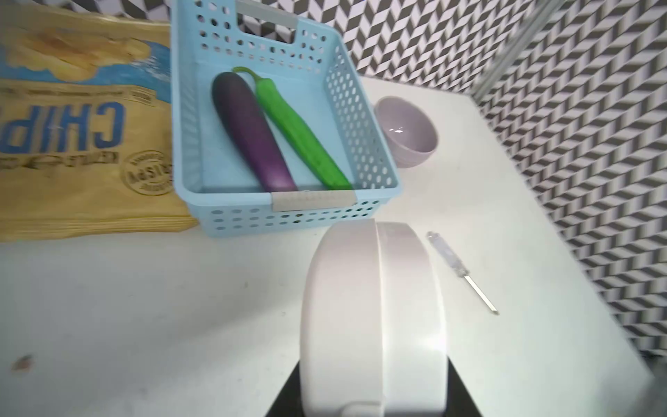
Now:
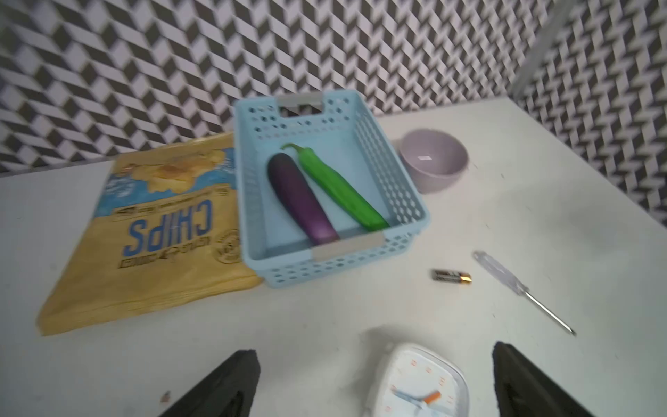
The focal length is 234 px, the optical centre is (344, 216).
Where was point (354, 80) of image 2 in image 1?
[333, 20]
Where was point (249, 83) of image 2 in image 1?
out of view
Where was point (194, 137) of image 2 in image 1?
[98, 11]
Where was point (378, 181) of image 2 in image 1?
[348, 140]
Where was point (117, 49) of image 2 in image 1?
out of view
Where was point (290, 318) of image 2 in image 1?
[226, 275]
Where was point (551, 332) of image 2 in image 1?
[479, 311]
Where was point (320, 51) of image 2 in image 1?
out of view
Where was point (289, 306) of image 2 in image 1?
[227, 261]
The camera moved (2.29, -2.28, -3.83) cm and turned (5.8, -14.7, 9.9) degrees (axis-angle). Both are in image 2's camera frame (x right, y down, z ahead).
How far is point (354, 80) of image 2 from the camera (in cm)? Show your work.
In image 1: (333, 20)
Lens distortion: small, but non-square pixels can throw off triangulation
Depth ≈ 48.7 cm
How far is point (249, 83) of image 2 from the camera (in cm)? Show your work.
In image 1: out of view, so can't triangulate
Depth ≈ 42.3 cm
